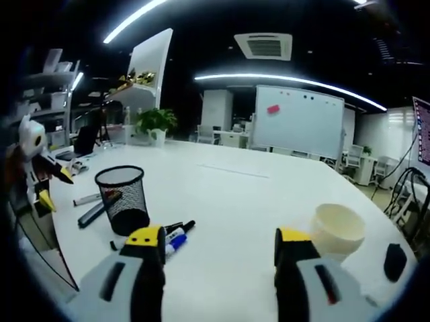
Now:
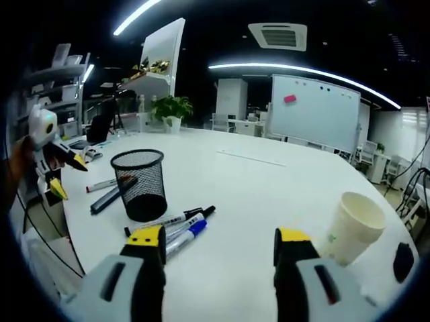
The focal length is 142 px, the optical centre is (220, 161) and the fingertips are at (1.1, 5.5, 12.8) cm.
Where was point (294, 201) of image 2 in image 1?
[276, 213]
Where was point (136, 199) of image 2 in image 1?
[120, 214]
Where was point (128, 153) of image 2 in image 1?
[112, 169]
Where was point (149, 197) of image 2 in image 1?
[132, 212]
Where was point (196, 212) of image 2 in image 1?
[177, 226]
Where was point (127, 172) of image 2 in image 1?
[111, 188]
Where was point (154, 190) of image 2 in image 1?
[137, 206]
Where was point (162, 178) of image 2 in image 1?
[143, 194]
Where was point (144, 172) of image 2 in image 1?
[127, 188]
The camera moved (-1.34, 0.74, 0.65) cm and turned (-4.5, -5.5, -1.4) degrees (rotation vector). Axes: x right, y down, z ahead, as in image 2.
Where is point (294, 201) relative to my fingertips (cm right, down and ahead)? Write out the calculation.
In image 1: (276, 213)
Lens distortion: too large to triangulate
Depth: about 27.3 cm
Right of the camera: about 16.2 cm
Down from the camera: about 9.0 cm
Offset = (right, down, depth) - fingertips = (16.2, 9.0, 27.3) - (1.1, 5.5, 12.8) = (15.1, 3.5, 14.5) cm
Would closing now pinch that exact spot? no
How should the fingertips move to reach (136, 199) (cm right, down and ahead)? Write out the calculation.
In image 1: (120, 214)
Lens distortion: too large to triangulate
Depth: about 17.5 cm
Right of the camera: about -12.3 cm
Down from the camera: about 5.6 cm
Offset = (right, down, depth) - fingertips = (-12.3, 5.6, 17.5) - (1.1, 5.5, 12.8) = (-13.4, 0.1, 4.7) cm
Would closing now pinch that exact spot? no
